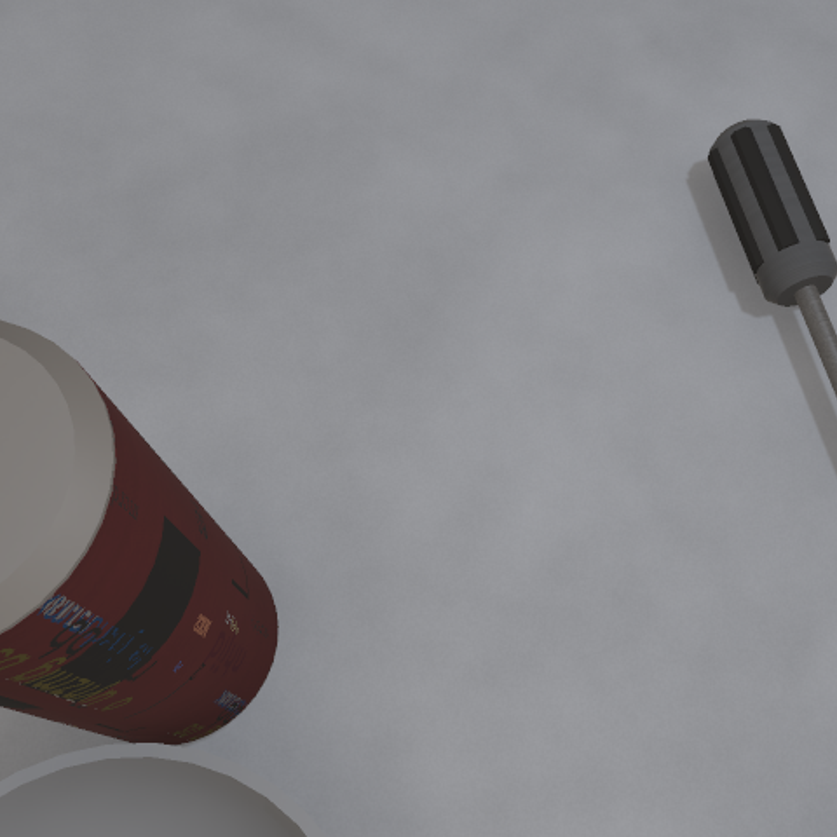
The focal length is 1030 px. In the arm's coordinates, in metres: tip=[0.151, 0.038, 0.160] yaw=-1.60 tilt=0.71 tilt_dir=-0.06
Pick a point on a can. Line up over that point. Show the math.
Can: at (18, 539)
Going straight down, the gripper lands at: (462, 780)
Error right in the picture ≈ -0.058 m
Error up in the picture ≈ 0.025 m
Picture right, in the arm's axes = (cos(yaw), sin(yaw)) = (cos(-1.60), sin(-1.60)) = (-0.029, -1.000)
Picture up, in the arm's axes = (-sin(yaw), cos(yaw)) = (1.000, -0.029)
Move = error right × picture right + error up × picture up = -0.058 × (-0.029, -1.000) + 0.025 × (1.000, -0.029) = (0.027, 0.057) m
New position = tip + move = (0.151, 0.038) + (0.027, 0.057) = (0.178, 0.095) m
Length of the move = √(0.027² + 0.057²) = 0.063 m
Lined up before the move (within 0.02 m)? 0.063 ≥ 0.02, so no
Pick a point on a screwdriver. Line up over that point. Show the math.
Screwdriver: at (794, 262)
Going straight down, the gripper lands at: (462, 780)
Error right in the picture ≈ 0.093 m
Error up in the picture ≈ 0.139 m
Picture right, in the arm's axes = (cos(yaw), sin(yaw)) = (cos(-1.60), sin(-1.60)) = (-0.029, -1.000)
Picture up, in the arm's axes = (-sin(yaw), cos(yaw)) = (1.000, -0.029)
Move = error right × picture right + error up × picture up = 0.093 × (-0.029, -1.000) + 0.139 × (1.000, -0.029) = (0.136, -0.097) m
New position = tip + move = (0.151, 0.038) + (0.136, -0.097) = (0.287, -0.059) m
Length of the move = √(0.136² + (-0.097)²) = 0.167 m
Lined up before the move (within 0.02 m)? 0.167 ≥ 0.02, so no
